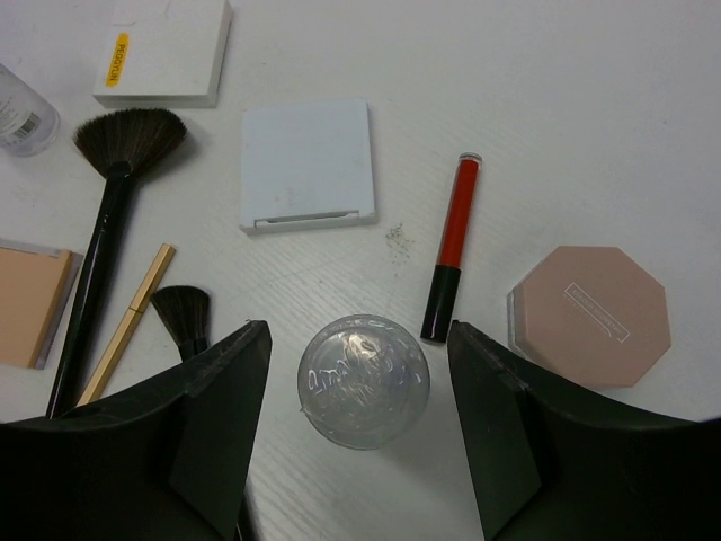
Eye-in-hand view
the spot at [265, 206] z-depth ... 24 cm
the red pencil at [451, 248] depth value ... 23 cm
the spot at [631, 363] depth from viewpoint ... 19 cm
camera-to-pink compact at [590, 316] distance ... 20 cm
